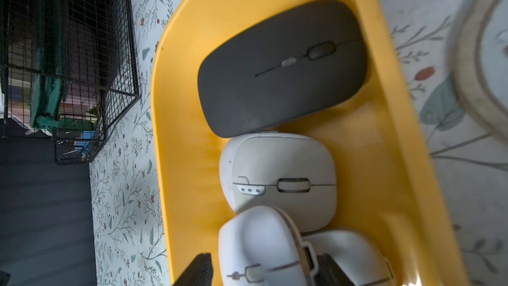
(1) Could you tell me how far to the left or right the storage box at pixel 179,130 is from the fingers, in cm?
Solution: 7.6 centimetres to the left.
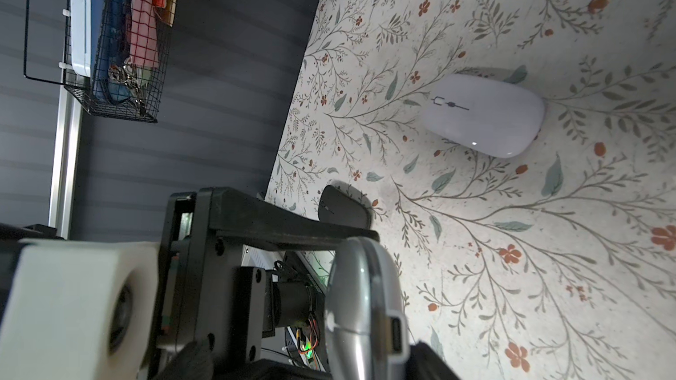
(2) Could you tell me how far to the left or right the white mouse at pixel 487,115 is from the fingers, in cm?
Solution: 15.1 centimetres to the right.
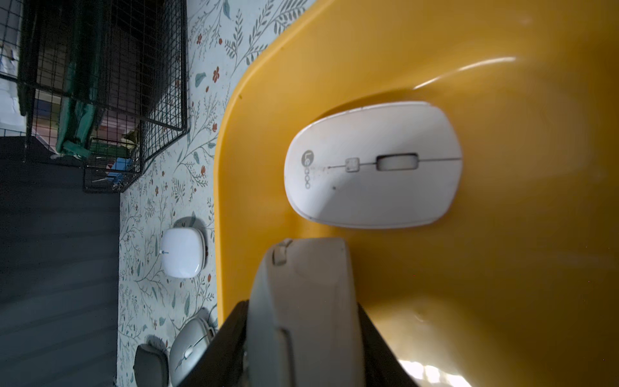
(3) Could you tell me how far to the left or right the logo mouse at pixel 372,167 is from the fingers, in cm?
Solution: 3.3 centimetres to the right.
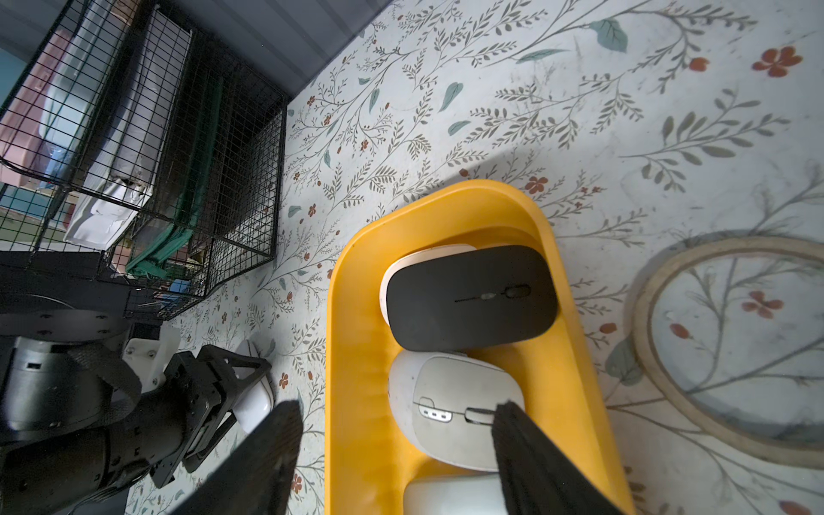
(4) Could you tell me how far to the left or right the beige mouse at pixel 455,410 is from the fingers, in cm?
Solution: 3.3 centimetres to the right.
